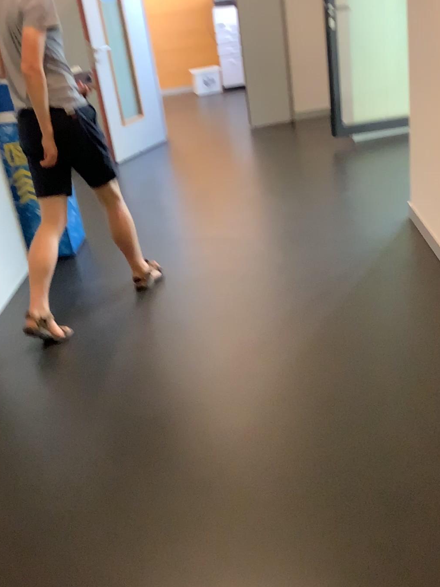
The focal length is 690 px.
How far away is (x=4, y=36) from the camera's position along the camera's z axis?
3042 millimetres

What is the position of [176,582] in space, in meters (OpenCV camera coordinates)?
(-0.12, 0.78, 1.85)

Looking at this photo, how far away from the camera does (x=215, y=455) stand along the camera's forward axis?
2.32 metres

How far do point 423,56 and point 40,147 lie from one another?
1875 mm

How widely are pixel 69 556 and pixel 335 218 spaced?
2.78 meters

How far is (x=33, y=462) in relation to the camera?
2436 mm

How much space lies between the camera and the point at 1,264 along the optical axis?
3.83 metres

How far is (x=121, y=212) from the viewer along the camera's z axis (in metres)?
3.47

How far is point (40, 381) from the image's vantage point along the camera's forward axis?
2968 millimetres

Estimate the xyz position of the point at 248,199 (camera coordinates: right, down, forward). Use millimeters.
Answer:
(199, -659, 4873)

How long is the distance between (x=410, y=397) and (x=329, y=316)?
2.37 ft

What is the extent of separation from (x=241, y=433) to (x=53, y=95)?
1.71m

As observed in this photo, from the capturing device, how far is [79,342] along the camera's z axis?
3261mm

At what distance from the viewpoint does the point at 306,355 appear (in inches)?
112

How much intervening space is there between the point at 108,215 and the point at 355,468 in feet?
6.17

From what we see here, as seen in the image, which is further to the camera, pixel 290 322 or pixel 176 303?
pixel 176 303

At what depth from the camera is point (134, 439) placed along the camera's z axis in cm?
248

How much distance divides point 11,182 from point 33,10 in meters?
1.30

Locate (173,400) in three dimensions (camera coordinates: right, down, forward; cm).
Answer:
(-18, 42, 267)
